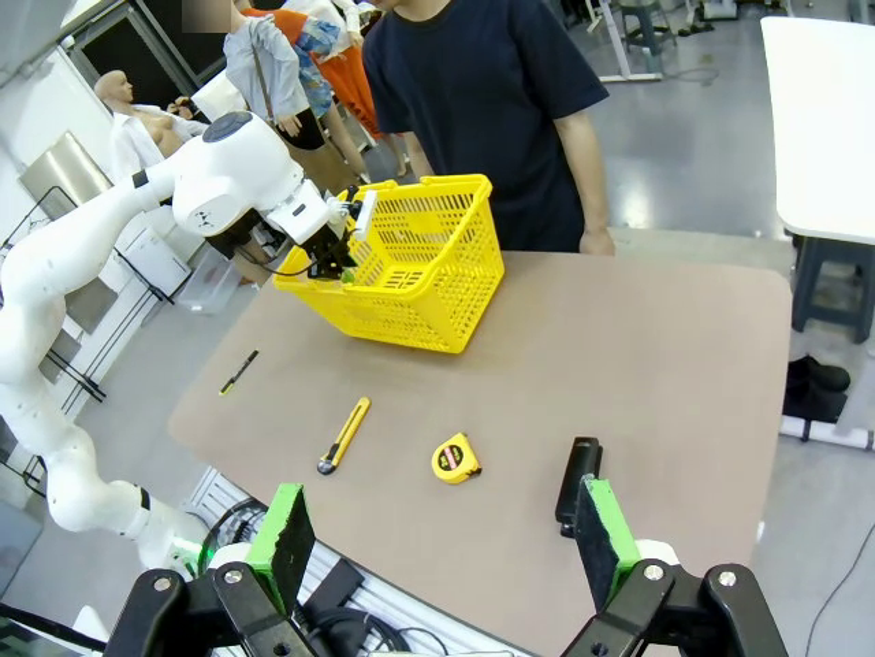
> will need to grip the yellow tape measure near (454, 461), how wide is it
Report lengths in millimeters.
60
